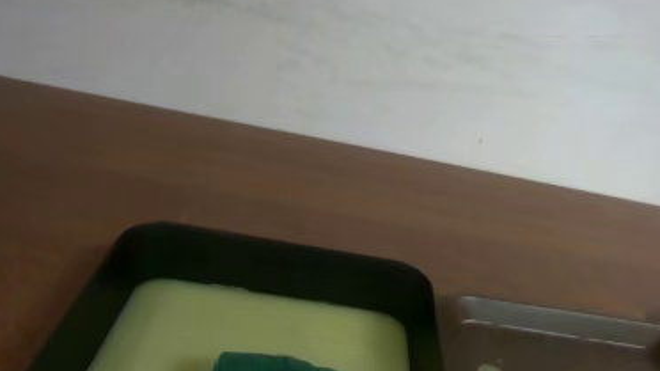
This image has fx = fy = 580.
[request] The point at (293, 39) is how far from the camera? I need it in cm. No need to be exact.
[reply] 59 centimeters.
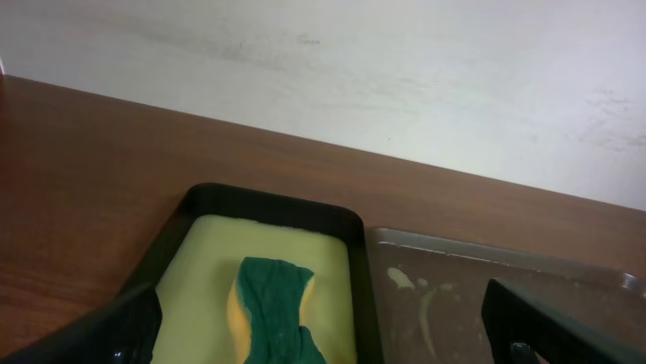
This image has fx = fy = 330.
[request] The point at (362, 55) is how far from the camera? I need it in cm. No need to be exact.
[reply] 55 centimeters.
